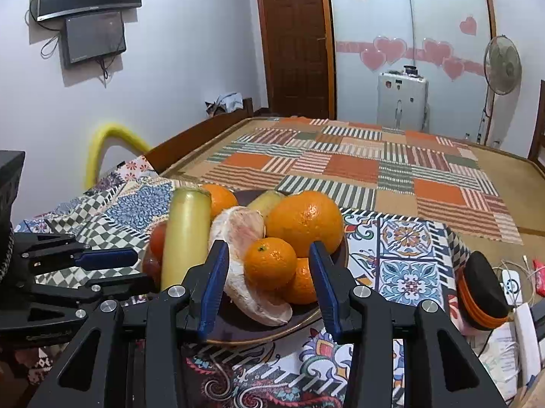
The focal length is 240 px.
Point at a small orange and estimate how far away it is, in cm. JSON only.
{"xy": [270, 260], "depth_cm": 14.0}
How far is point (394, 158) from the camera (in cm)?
79.7
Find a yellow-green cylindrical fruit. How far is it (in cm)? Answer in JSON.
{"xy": [188, 227], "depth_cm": 16.5}
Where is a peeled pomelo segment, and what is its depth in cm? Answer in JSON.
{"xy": [239, 226], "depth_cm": 18.1}
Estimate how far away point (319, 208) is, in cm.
17.8
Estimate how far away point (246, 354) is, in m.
0.140
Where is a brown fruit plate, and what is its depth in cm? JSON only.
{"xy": [234, 328], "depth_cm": 14.5}
